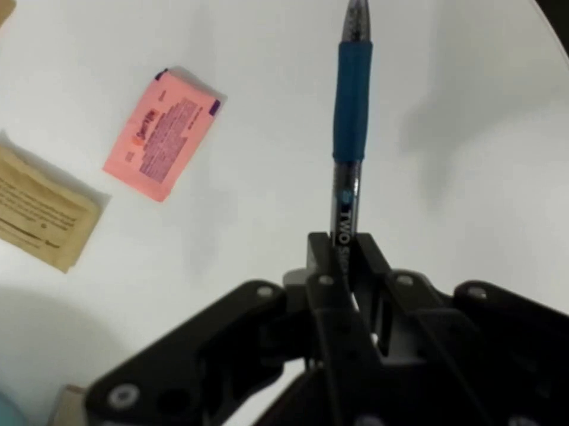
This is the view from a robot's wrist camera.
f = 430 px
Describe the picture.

A black gripper holds a pen above a white surface with some small paper packets lying on it.

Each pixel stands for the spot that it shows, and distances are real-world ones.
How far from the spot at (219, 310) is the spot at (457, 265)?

18.1cm

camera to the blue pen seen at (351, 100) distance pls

14.7cm

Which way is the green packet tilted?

There is no green packet in view; the packets are pink and tan.

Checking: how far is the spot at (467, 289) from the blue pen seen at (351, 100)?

7.0cm

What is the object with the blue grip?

A pen

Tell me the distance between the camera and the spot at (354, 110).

14.8cm

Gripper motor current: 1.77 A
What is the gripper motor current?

1.77 A

